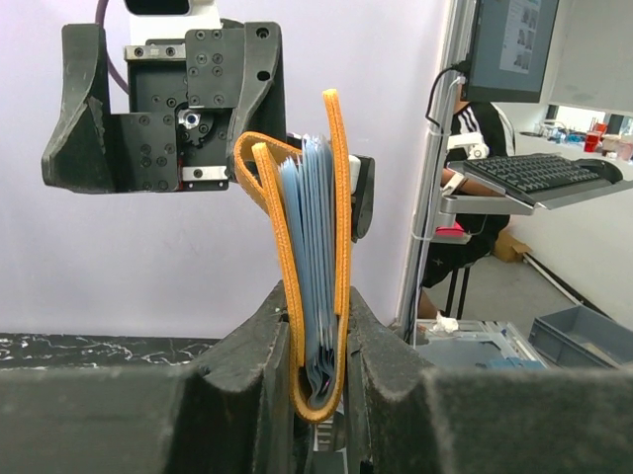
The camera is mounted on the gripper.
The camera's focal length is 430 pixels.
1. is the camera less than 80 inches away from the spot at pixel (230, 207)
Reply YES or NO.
YES
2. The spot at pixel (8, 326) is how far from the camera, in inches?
~35.3 inches
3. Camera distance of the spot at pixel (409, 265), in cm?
~89.0 centimetres
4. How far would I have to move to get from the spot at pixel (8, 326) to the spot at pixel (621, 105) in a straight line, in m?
~3.529 metres
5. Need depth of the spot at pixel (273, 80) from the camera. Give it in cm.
~25.5 centimetres
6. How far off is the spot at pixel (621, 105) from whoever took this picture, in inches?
~112.2 inches
